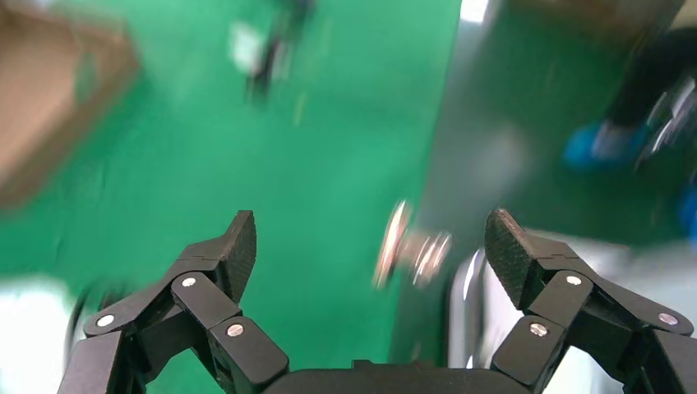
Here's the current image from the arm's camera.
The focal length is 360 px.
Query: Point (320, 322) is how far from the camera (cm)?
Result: approximately 33.1 cm
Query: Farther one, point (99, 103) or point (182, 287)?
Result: point (99, 103)
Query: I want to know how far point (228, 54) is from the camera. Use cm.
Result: approximately 42.7 cm
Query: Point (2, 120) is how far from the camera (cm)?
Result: approximately 37.0 cm
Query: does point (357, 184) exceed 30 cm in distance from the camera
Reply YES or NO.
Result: YES
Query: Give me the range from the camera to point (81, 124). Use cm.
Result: approximately 37.5 cm
